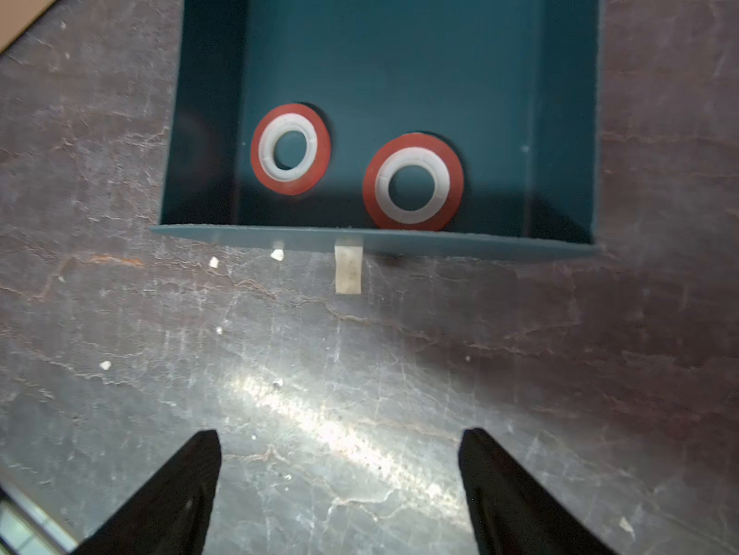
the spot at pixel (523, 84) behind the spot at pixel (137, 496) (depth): 11 cm.
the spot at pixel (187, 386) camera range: 20 cm.
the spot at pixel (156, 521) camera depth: 6 cm.
